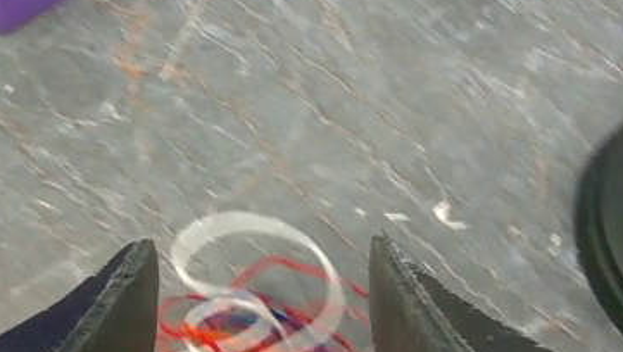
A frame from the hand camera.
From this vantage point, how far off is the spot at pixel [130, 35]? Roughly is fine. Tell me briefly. Looks like 29 cm.
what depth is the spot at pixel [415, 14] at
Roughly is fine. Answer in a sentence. The depth is 32 cm.
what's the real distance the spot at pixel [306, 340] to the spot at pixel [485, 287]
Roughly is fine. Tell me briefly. Approximately 7 cm.
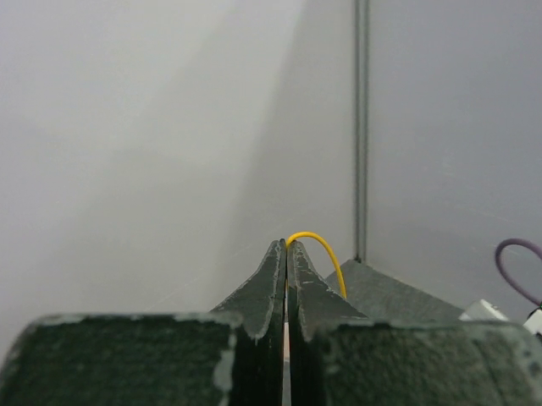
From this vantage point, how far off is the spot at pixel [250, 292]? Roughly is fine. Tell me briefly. Looks like 9 cm.
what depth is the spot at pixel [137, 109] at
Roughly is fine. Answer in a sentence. The depth is 53 cm.
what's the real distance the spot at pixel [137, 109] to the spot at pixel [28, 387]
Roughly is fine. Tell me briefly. Approximately 55 cm.
